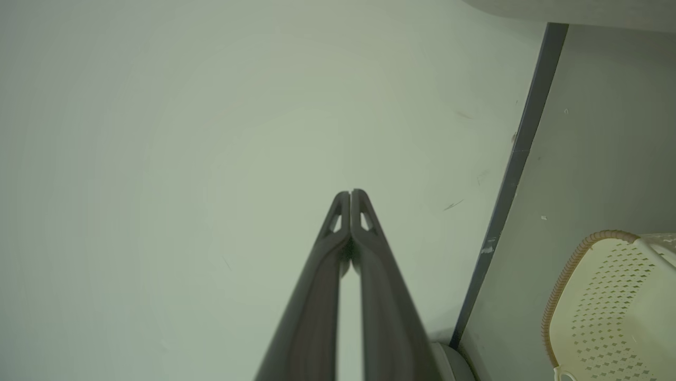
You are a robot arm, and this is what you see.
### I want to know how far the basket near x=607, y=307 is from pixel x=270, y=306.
roughly 825 mm

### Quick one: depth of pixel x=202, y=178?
roughly 570 mm

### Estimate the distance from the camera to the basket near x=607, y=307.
roughly 394 mm

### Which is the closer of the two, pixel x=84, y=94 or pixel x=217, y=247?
pixel x=84, y=94

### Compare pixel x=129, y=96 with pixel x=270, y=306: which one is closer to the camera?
pixel x=129, y=96

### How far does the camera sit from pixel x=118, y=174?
roughly 538 mm

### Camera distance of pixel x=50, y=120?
roughly 456 mm

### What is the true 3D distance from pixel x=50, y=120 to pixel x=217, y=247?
roughly 426 mm

